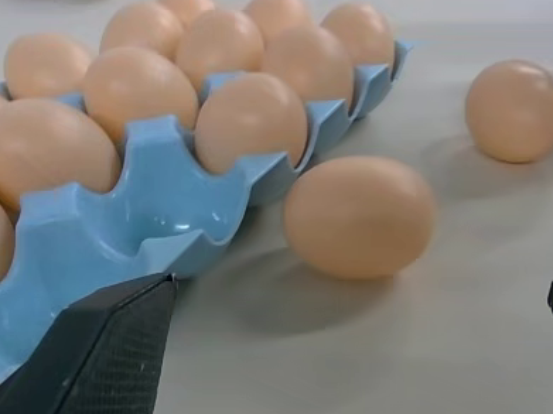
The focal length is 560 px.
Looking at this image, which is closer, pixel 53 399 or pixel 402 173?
pixel 53 399

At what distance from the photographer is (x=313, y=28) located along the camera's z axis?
0.789 feet

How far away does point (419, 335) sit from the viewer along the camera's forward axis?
0.549 feet

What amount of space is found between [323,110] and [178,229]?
0.07 m

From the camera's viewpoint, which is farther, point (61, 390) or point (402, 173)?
point (402, 173)

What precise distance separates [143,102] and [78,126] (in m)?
0.03

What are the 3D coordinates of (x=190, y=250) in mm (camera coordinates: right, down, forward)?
(-24, 13, 161)

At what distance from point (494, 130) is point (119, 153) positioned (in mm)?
150

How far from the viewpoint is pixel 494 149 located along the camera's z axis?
0.24 m

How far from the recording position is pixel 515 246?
0.20 metres

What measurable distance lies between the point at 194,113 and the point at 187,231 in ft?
0.17

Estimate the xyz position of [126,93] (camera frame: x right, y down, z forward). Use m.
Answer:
(-0.054, -0.041, 0.213)

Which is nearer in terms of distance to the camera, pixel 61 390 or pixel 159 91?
pixel 61 390

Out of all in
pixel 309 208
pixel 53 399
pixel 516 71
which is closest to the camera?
pixel 53 399

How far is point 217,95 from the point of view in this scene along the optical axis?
205 millimetres

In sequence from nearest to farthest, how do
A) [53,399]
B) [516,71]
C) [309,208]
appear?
1. [53,399]
2. [309,208]
3. [516,71]

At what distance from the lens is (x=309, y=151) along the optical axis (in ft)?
0.69

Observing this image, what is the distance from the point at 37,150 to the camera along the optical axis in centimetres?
18.1

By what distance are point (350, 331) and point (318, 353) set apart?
0.52 inches

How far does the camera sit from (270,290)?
0.19 meters

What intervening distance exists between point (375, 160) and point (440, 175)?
7.7cm

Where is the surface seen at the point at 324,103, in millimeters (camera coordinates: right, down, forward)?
(19, -40, 222)

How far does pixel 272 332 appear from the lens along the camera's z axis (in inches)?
6.96
